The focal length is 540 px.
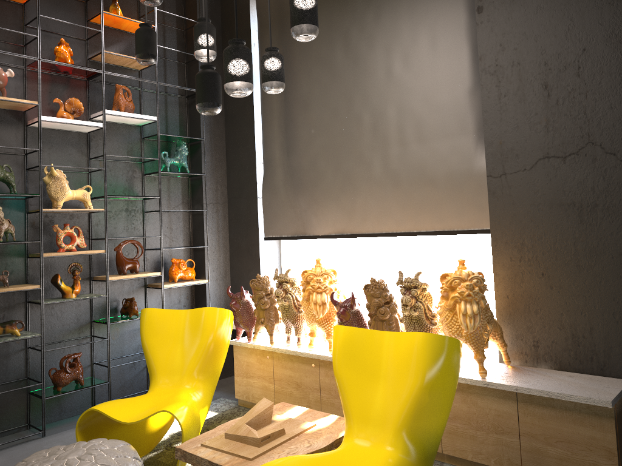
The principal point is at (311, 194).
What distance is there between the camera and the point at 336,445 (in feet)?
9.01

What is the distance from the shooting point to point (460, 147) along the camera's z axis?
369 centimetres

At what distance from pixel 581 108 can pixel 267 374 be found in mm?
2791

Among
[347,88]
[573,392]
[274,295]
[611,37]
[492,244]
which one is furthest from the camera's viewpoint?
[347,88]

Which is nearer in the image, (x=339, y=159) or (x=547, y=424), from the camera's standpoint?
(x=547, y=424)

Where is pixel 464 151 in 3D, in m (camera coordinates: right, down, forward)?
(1.05, -0.29, 3.67)

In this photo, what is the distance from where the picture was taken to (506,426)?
2.83 m

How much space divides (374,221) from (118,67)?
2644 millimetres

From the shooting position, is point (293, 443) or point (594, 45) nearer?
point (293, 443)

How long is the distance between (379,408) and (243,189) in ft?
9.97

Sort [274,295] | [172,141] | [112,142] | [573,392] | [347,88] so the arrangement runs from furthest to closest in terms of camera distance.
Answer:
[172,141]
[112,142]
[347,88]
[274,295]
[573,392]

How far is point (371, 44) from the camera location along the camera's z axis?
13.8 feet

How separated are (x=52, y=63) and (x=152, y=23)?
1.27m

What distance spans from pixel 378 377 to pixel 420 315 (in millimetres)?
722

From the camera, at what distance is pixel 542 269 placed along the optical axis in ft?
10.2

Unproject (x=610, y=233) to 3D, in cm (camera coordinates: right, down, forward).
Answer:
(160, 21, 287)

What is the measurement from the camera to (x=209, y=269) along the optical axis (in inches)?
197

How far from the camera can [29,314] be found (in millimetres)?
4046

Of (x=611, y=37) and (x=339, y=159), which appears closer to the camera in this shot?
(x=611, y=37)

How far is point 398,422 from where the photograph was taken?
240 centimetres

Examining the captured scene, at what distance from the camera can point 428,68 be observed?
12.7ft

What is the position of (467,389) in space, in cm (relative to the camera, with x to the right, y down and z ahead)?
(87, 109, 298)

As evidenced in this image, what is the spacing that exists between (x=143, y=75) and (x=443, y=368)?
3811mm
